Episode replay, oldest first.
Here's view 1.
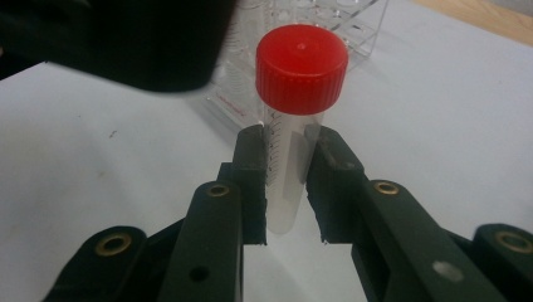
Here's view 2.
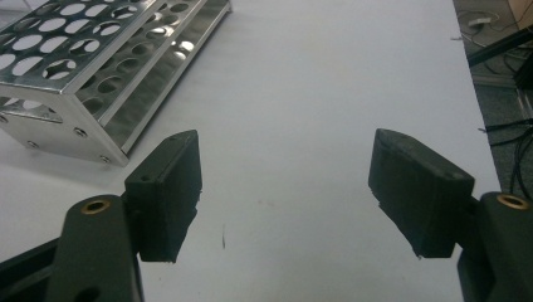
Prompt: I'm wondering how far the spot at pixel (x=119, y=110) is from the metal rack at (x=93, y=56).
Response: ~5.5cm.

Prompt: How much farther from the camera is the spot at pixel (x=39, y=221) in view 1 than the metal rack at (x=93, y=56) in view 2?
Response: 3.0cm.

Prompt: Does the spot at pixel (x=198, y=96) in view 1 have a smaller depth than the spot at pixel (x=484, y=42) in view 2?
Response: Yep.

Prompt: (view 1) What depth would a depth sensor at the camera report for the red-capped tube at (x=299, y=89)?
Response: ~5.8cm.

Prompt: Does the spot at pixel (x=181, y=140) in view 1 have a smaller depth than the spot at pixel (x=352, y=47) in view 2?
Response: Yep.

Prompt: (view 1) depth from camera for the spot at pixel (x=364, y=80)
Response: ~26.4cm.

